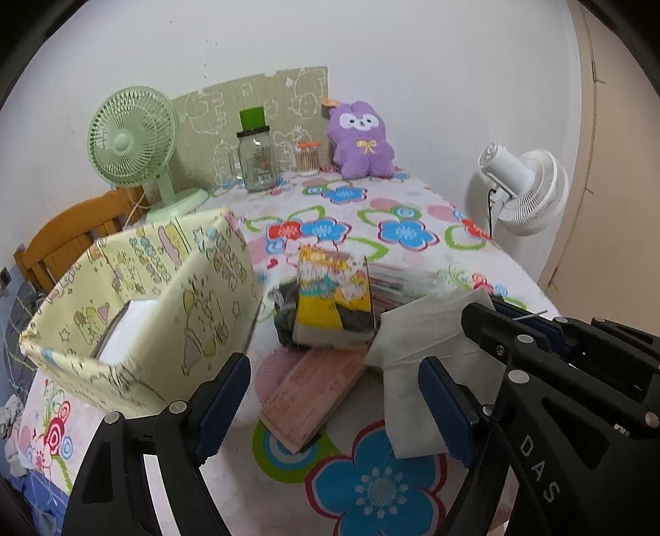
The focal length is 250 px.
Locate the flowered tablecloth with one point.
(371, 494)
What distance separates the surface at (255, 211) from the white fan @ (523, 185)? A rough figure will do. Say it as you would aloud.
Sixty-eight centimetres
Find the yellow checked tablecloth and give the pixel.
Not in view
how far away is the pale yellow fabric storage box @ (156, 305) from the camera in this shot
A rough figure will do. Say it as you would aloud.
Ten centimetres
